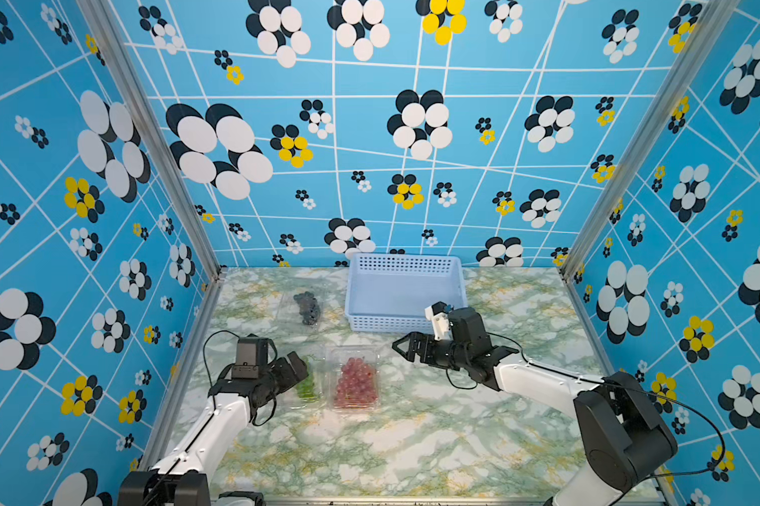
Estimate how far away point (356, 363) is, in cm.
98.2
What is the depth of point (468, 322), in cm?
71.3
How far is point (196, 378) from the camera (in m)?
0.982
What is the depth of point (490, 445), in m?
0.868
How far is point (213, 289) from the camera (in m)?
1.240
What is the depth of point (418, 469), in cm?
83.9
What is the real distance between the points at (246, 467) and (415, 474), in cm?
38.3
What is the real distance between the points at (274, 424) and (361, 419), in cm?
21.3
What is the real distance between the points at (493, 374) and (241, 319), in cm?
75.4
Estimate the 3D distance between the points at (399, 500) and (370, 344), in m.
0.401
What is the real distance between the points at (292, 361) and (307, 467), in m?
0.246
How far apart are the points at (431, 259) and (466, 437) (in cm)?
54.1
